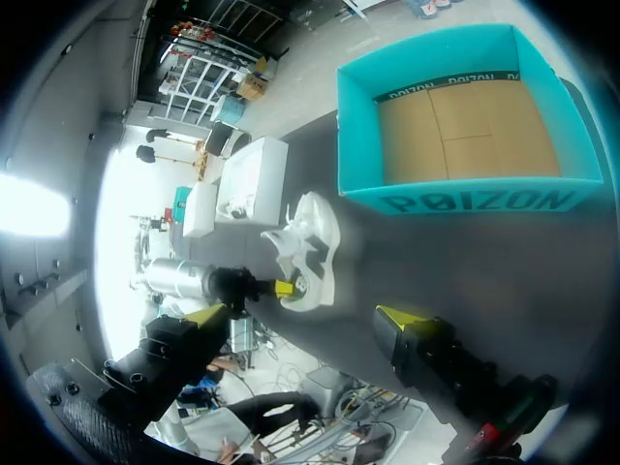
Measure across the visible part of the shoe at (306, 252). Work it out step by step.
True size ≈ 22.4 cm
Edges: (295, 214), (321, 304)
Apparent size = √((321 − 295)² + (304 − 214)²) = 94 px
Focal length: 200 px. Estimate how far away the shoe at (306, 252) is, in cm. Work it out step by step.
Distance = focal length × true size / apparent size = 200 × 22.4 / 94 = 47.7 cm
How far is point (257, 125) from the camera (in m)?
2.683
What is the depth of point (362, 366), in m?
0.385
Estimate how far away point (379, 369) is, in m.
0.354
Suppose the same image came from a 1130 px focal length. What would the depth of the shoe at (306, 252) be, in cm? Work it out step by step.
Distance = focal length × true size / apparent size = 1130 × 22.4 / 94 = 269.3 cm
